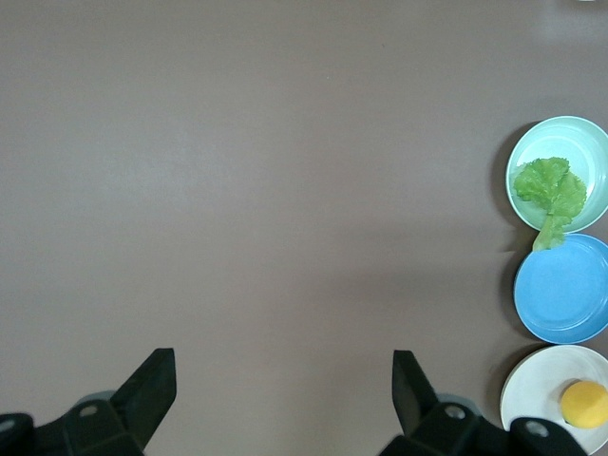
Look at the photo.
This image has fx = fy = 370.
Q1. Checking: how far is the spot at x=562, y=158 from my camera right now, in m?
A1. I'd estimate 0.627 metres.

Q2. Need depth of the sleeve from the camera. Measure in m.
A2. I can't answer that: there isn't a sleeve in the photo.

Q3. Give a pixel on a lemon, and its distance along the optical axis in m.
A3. x=582, y=403, 0.638 metres

